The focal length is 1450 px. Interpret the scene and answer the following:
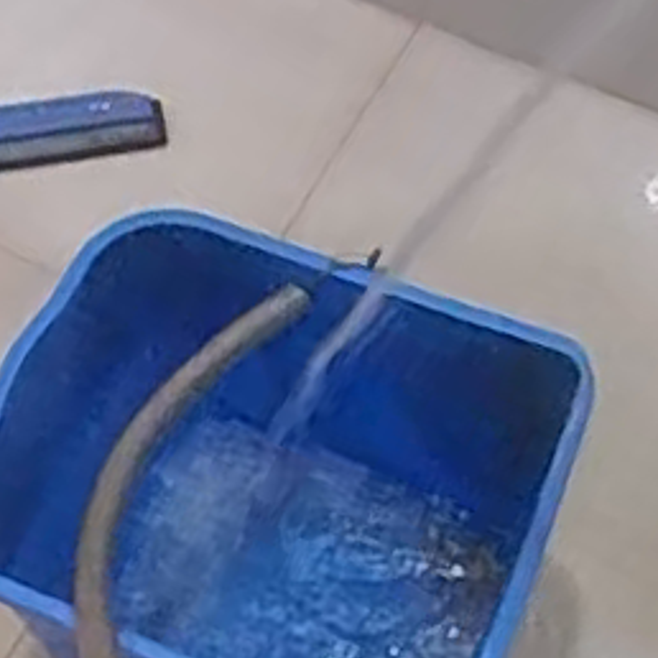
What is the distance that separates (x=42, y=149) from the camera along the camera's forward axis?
1.395 metres

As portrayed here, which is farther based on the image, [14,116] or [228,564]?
[14,116]

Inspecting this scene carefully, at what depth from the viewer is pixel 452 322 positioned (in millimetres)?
1004

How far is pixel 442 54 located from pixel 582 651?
2.031 ft

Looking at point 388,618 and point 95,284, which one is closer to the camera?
point 95,284

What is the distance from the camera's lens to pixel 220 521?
3.810ft

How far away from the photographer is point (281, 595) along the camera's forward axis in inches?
44.88

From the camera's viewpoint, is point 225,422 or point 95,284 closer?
point 95,284

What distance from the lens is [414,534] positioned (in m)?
1.143

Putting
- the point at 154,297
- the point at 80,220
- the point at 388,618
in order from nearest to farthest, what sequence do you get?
the point at 154,297 → the point at 388,618 → the point at 80,220

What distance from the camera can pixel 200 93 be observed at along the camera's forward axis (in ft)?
5.032

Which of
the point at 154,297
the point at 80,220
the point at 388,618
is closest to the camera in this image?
the point at 154,297

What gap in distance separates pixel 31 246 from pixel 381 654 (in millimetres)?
503

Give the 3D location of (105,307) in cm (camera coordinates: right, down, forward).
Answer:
(-15.6, -1.5, 101.9)

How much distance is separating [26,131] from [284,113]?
26.5cm

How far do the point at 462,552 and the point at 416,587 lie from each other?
46mm

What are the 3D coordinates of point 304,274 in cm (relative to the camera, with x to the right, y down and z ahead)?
(-1.7, -3.8, 100.4)

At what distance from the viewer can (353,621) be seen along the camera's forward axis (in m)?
1.128

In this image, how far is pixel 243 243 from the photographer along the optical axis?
3.328 feet

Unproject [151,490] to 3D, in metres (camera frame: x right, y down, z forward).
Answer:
(-0.143, 0.130, 1.165)

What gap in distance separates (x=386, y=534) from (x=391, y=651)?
0.092m

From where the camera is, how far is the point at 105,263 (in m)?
1.023

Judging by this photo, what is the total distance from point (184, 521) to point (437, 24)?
59.1 centimetres
